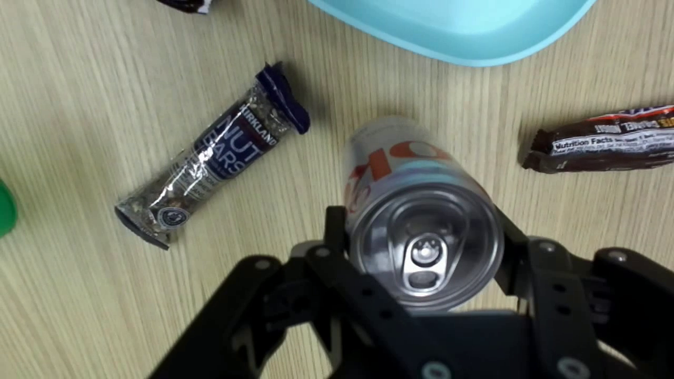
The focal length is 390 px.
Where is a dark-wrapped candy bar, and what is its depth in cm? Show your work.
Position in the image: (611, 141)
Edges: (596, 116), (601, 171)
Size in the image = sqrt((601 - 596)^2 + (171 - 116)^2) = 55 px
Actual size ≈ 3.4 cm
Distance from the camera = focal length * actual size / size in the image = 390 * 3.4 / 55 = 24.1 cm
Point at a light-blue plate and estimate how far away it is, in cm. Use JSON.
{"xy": [473, 57], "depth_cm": 21.2}
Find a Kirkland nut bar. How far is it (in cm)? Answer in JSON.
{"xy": [210, 157], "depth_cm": 24.1}
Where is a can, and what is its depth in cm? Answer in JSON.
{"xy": [405, 168], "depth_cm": 14.3}
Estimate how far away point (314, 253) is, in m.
0.12
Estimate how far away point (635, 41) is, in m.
0.23
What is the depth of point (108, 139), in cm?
25.6
